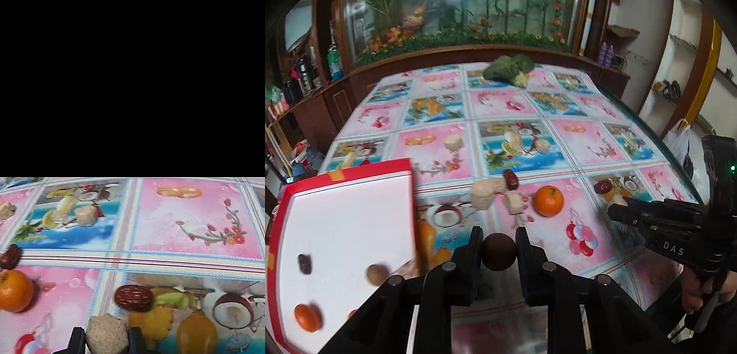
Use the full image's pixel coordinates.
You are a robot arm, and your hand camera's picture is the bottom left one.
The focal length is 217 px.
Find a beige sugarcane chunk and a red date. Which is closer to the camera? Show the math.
Beige sugarcane chunk: pixel (107, 338), depth ≈ 10.9 cm
Red date: pixel (133, 297), depth ≈ 14.6 cm
Depths: 10.9 < 14.6
Closer to the camera: beige sugarcane chunk
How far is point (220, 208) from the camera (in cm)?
19.9
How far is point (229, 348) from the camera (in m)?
0.122
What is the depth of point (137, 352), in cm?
8.9
